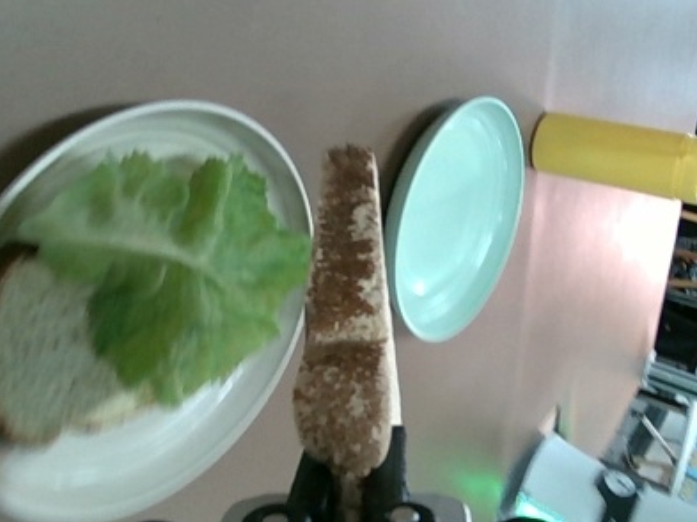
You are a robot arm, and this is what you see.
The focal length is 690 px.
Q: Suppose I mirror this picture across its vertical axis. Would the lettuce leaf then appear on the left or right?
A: right
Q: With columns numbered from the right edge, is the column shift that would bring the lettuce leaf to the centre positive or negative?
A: negative
